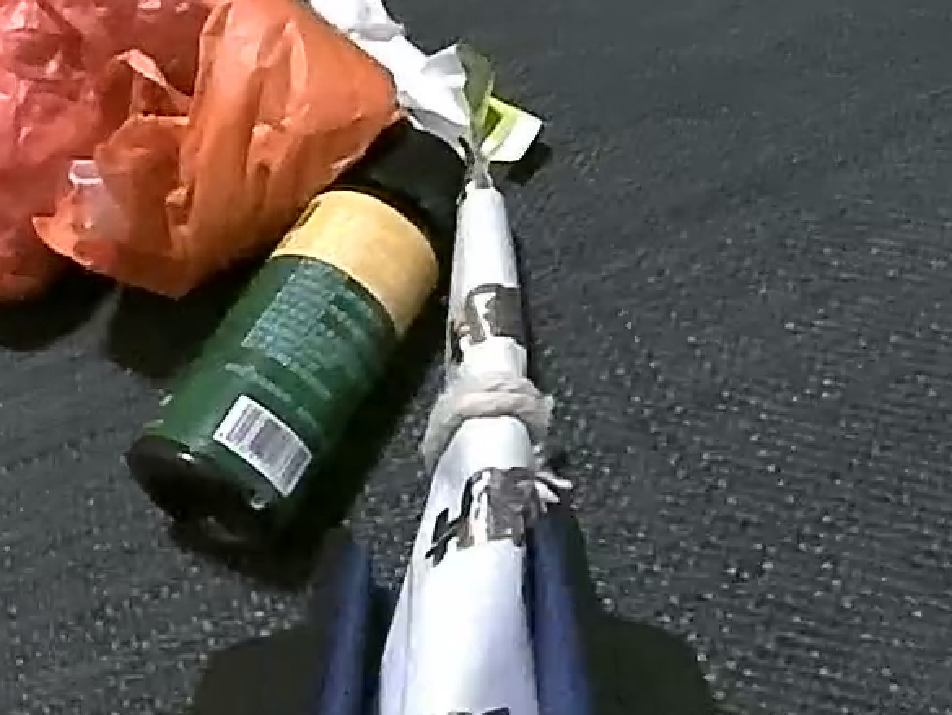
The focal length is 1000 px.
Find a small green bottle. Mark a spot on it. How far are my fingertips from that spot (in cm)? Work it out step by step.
Where the fingertips would meet: at (448, 572), depth ~ 13.1 cm
Small green bottle: at (274, 386), depth ~ 12.5 cm
Forward = object depth - fingertip depth = 12.5 - 13.1 = -0.6 cm
Right of the fingertips ~ -2.2 cm
Down from the fingertips ~ -2.5 cm
Distance = sqrt(forward**2 + right**2 + down**2) = sqrt((-0.6)**2 + (-2.2)**2 + (-2.5)**2) = 3.4 cm
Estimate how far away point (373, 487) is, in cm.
13.5
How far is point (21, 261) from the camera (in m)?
0.150
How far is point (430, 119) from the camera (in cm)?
16.4
